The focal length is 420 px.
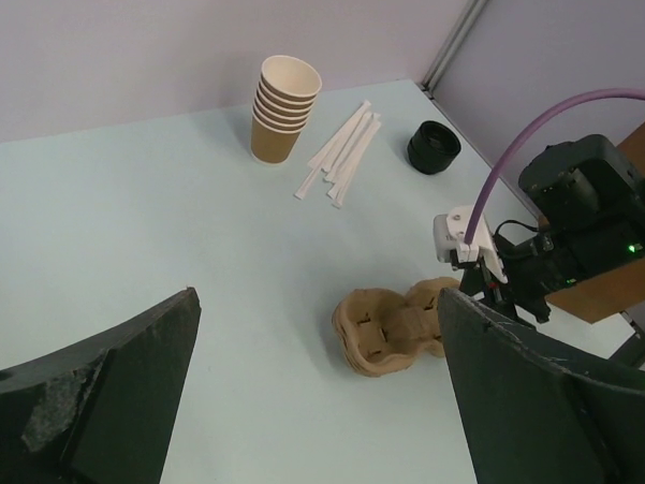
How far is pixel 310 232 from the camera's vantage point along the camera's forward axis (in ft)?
2.135

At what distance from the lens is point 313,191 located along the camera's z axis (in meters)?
0.699

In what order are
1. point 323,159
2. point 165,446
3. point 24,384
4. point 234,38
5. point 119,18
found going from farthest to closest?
1. point 323,159
2. point 234,38
3. point 119,18
4. point 165,446
5. point 24,384

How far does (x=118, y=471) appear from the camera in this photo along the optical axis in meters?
0.091

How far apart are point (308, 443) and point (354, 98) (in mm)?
670

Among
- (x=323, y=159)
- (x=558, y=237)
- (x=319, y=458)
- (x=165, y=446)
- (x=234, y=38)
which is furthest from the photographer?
(x=323, y=159)

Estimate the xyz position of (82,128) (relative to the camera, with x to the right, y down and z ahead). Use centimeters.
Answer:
(-35.9, -17.0, 62.3)

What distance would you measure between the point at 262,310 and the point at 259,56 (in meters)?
0.424

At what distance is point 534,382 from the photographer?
8.2 cm

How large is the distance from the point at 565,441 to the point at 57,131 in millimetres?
711

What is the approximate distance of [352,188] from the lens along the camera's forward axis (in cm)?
73.1

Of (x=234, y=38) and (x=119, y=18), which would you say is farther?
(x=234, y=38)

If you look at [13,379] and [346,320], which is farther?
[346,320]

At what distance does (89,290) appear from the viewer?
0.500 meters

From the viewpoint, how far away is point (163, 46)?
58.9 centimetres

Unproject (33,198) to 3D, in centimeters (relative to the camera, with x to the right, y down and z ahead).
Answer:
(-37.7, -5.7, 54.3)

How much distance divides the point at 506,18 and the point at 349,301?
2.313 ft

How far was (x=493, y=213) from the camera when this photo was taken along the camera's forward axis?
81.5 centimetres

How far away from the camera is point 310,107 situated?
62.0 centimetres

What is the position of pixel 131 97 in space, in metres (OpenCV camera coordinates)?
(-0.286, -0.217, 0.626)

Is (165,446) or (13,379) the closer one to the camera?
(13,379)

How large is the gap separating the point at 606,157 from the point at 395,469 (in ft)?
1.319

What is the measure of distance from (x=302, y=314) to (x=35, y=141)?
45.1 cm
